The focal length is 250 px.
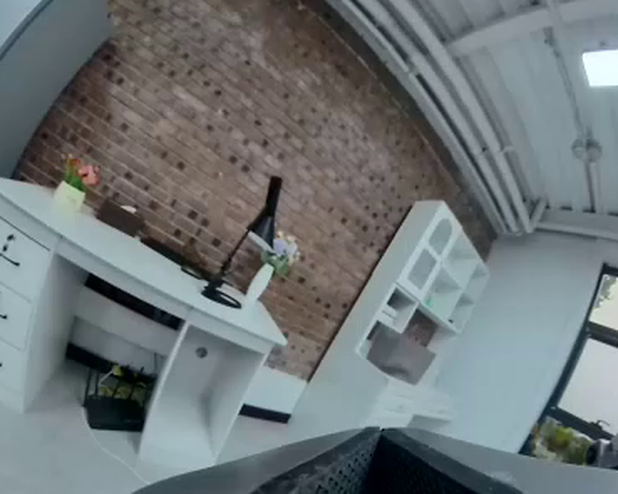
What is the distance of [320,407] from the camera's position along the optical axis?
4.493 ft

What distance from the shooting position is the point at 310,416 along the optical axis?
4.591 ft

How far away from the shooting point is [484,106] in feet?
5.242

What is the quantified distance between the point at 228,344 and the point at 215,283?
54.7 centimetres

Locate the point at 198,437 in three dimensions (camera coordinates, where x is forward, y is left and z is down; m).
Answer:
(0.948, 0.556, 0.823)

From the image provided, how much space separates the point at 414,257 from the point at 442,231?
1.027 ft

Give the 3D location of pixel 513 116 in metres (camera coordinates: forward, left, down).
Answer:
(1.523, -1.469, -1.113)

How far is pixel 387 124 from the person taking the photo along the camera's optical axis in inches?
66.22

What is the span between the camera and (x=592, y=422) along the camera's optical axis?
851 millimetres

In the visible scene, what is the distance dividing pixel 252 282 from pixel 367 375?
2.658ft

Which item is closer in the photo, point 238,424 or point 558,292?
point 238,424

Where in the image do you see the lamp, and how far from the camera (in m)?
[253, 233], 1.010 m

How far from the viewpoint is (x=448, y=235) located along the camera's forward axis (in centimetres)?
159.5

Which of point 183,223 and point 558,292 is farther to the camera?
point 558,292

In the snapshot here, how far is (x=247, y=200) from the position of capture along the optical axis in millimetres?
1431

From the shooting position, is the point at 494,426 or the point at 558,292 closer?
the point at 494,426

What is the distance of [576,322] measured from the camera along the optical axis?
1.233m

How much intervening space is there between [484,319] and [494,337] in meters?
0.206
